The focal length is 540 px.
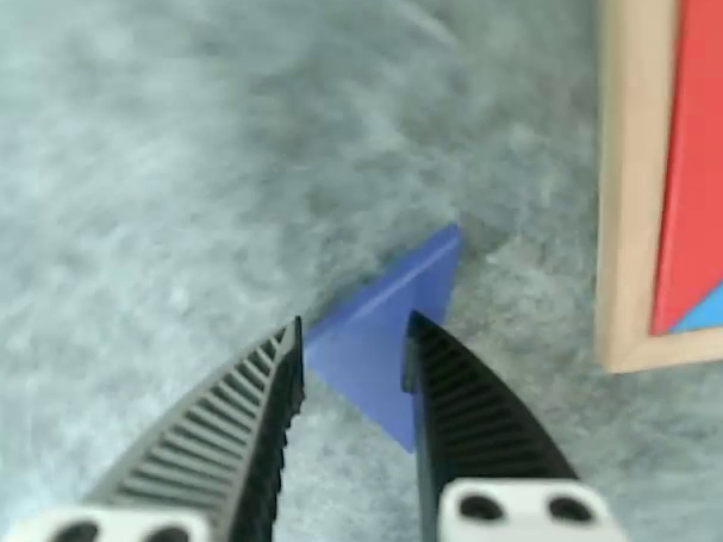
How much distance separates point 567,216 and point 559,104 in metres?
0.025

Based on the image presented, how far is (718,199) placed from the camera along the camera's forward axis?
0.111 m

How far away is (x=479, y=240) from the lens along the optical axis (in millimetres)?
119

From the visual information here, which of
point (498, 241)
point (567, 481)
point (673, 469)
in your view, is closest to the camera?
point (567, 481)

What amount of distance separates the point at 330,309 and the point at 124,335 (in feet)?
0.161

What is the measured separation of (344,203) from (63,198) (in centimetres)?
5.7

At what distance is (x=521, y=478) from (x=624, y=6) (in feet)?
0.259

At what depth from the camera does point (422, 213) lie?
0.115 metres

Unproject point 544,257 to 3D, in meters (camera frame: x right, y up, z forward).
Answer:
(0.041, 0.003, 0.122)

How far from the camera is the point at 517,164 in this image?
0.361 feet

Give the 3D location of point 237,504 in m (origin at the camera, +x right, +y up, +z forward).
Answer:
(-0.017, -0.033, 0.077)

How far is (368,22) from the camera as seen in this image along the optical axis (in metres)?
0.094

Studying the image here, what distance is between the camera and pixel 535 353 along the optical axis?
0.137 meters

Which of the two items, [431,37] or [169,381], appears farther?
[169,381]

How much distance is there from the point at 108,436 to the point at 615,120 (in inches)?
5.53

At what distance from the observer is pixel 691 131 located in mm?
103

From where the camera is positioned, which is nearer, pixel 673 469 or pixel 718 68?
pixel 718 68

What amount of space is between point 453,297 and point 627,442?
7.4 cm

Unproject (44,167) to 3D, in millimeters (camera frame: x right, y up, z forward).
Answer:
(-63, 20, 106)

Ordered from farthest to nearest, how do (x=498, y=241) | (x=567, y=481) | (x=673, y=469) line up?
(x=673, y=469)
(x=498, y=241)
(x=567, y=481)

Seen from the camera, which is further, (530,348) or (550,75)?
(530,348)

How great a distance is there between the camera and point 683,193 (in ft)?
0.359

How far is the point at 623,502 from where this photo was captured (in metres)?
0.170
